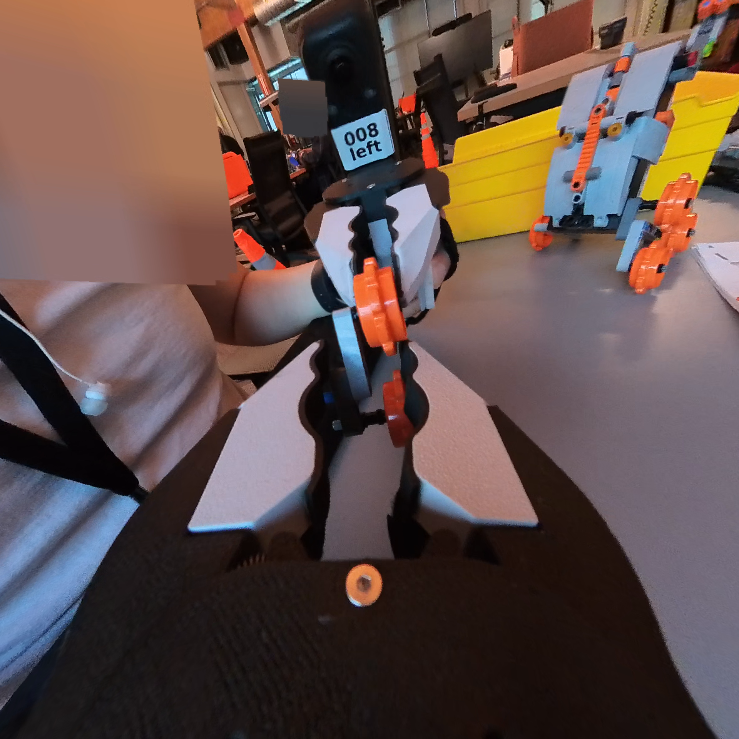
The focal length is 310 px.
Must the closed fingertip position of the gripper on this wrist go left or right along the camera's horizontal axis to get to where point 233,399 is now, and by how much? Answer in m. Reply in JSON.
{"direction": "left", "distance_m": 0.136}

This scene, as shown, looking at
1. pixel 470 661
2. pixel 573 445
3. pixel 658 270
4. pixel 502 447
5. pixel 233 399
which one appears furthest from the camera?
pixel 233 399

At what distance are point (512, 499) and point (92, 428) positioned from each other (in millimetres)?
222

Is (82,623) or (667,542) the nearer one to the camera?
(82,623)

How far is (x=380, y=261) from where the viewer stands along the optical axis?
0.702 feet

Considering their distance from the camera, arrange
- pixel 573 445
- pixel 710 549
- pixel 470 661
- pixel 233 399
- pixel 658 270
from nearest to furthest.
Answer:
pixel 470 661, pixel 710 549, pixel 573 445, pixel 658 270, pixel 233 399

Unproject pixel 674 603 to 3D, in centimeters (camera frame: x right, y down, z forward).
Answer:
(11.6, 8.9, 11.8)

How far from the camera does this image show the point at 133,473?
0.212 metres

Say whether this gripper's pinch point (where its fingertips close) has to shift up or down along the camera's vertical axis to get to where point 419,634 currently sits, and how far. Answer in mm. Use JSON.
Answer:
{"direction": "down", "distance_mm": 51}

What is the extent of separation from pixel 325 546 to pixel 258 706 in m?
0.147

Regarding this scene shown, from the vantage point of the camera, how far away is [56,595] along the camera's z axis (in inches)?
6.83

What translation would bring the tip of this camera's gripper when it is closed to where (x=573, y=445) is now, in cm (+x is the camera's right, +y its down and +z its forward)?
(11.7, 5.6, 2.3)

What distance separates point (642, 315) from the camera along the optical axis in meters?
0.235

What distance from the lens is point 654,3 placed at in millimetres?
4019

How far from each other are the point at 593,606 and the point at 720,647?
0.116 meters

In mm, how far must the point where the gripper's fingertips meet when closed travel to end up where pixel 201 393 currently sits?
186

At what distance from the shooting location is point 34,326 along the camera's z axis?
0.539 feet

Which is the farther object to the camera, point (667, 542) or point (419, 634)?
point (667, 542)

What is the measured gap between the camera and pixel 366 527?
175 mm

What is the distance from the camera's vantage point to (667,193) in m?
0.226

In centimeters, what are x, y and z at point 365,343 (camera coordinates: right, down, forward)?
(-0.3, -2.3, 27.7)

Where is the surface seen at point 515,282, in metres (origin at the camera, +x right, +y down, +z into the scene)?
(0.153, -0.091, 0.325)

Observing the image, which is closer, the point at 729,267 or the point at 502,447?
the point at 502,447

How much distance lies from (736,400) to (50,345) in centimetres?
37.8

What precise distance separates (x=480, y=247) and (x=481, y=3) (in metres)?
7.311

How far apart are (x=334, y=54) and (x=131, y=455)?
0.277 meters

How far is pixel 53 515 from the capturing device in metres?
0.170
